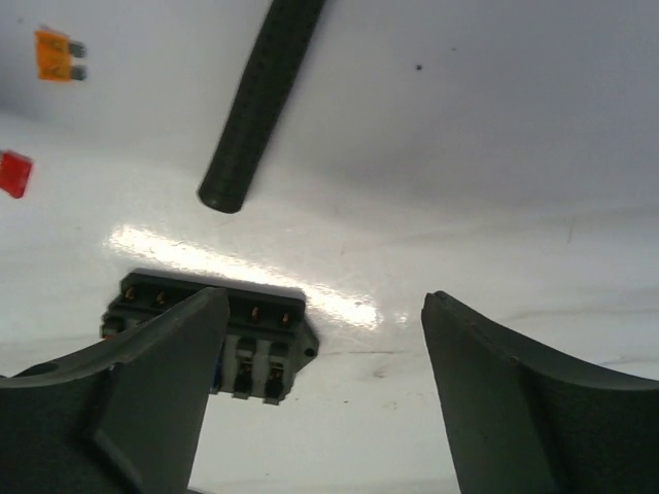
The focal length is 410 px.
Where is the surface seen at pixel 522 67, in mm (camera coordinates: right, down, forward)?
(79, -75, 166)

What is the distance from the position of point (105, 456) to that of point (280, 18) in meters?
0.151

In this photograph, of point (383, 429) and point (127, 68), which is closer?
point (127, 68)

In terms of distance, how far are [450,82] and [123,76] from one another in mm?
141

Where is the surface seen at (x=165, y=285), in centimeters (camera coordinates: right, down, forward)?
(-8.4, 1.8, 20.2)

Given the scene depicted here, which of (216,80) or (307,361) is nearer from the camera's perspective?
(216,80)

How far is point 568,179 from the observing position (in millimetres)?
182

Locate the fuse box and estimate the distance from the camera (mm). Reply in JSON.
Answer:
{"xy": [257, 345], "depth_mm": 191}

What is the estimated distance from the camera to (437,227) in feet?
0.632

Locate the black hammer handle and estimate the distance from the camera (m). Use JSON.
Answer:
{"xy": [263, 98], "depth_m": 0.162}

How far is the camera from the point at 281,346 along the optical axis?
19.0 centimetres

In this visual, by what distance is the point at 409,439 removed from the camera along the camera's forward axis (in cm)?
24.2

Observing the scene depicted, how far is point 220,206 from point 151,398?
0.105 metres

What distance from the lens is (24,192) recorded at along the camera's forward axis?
196 mm

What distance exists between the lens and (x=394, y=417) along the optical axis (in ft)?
0.775

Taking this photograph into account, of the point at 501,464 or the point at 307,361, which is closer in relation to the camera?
the point at 501,464

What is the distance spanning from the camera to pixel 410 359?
0.221m

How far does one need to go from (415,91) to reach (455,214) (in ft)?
0.193

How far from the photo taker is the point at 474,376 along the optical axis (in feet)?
0.324
